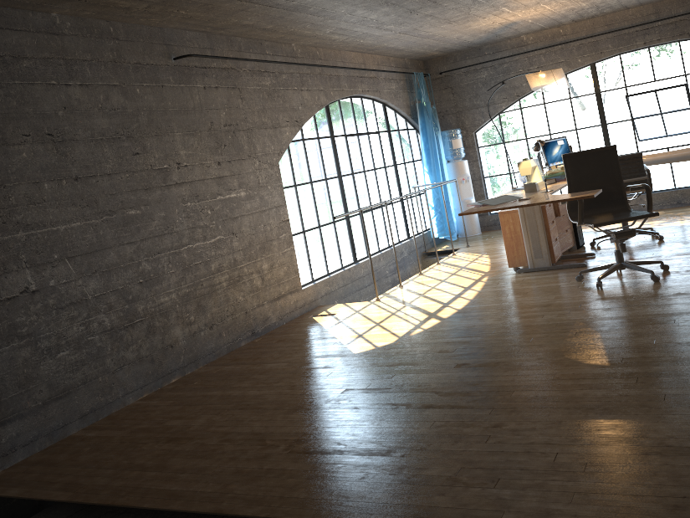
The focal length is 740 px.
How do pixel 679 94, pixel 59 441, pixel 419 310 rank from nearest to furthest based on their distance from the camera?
pixel 59 441, pixel 419 310, pixel 679 94

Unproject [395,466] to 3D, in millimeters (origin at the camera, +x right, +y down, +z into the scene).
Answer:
(199, 828, 3116)

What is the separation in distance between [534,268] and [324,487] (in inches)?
164

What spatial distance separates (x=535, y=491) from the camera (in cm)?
270

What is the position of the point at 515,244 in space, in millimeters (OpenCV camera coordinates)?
(1544, -136, 6803)

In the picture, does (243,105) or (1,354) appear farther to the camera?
(243,105)

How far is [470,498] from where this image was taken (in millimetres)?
2738

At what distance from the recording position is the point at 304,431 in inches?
146

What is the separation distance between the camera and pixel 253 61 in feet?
20.2

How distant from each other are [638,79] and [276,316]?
1871 centimetres

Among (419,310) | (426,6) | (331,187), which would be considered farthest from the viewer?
(331,187)

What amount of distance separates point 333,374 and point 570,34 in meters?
6.65

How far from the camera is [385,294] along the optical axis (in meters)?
6.97

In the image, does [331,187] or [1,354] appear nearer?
[1,354]

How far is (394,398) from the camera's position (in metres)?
3.96

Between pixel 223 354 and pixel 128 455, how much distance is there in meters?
1.87

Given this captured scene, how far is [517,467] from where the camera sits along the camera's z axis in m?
2.91

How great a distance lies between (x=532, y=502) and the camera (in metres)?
2.63

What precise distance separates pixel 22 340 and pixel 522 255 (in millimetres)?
4363

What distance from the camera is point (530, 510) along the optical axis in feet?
8.46

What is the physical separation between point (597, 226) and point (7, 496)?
417 centimetres

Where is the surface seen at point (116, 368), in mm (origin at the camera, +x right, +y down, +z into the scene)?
(-1434, 683, 4691)

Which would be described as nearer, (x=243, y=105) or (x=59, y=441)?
(x=59, y=441)
